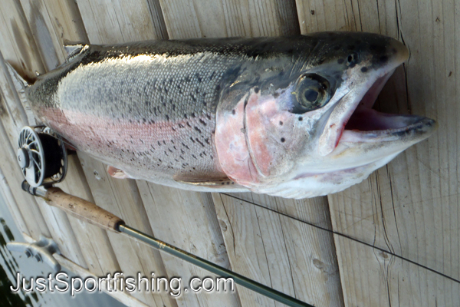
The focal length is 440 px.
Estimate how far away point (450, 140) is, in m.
0.420
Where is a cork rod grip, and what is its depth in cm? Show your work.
Location: (83, 209)
Edge pixels: (46, 193), (123, 223)
Size in pixels = sqrt((123 - 46)**2 + (223 - 193)**2) = 83 px
Real size ~ 13.4 cm
Depth = focal length * real size / size in pixels = 440 * 13.4 / 83 = 71.0 cm
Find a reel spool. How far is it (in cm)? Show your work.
Location: (41, 156)
Edge pixels: (32, 127), (50, 184)
Size in pixels = sqrt((50 - 32)**2 + (184 - 127)**2) = 60 px
Real size ~ 10.1 cm
Depth = focal length * real size / size in pixels = 440 * 10.1 / 60 = 74.1 cm
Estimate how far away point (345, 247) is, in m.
0.518
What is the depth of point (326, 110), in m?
0.377
